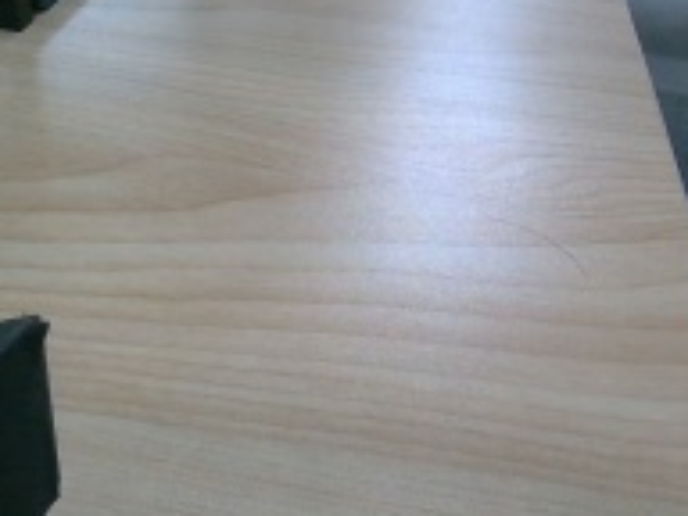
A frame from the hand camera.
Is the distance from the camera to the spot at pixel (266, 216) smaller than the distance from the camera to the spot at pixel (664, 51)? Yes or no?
Yes.

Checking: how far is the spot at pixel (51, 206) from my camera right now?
~0.19 m.

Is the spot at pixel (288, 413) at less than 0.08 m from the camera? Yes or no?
No.

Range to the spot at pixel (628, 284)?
~0.19 m.

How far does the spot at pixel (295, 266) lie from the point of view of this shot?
~0.18 m.

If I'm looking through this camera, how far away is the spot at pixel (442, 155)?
~0.22 m.

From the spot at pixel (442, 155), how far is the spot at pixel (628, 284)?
~0.06 m.

